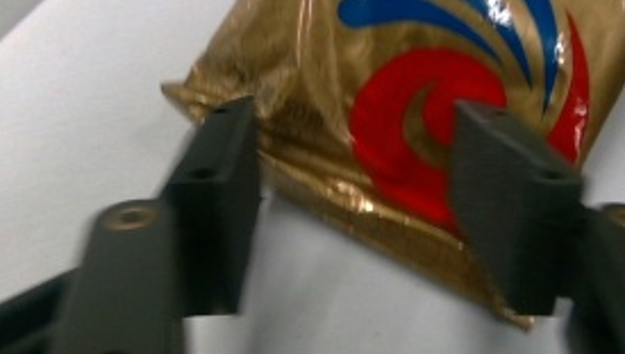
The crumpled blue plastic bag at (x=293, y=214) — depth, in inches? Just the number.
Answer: no crumpled blue plastic bag visible
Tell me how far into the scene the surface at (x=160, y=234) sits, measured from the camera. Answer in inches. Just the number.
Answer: 2.7
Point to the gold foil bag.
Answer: (x=476, y=14)
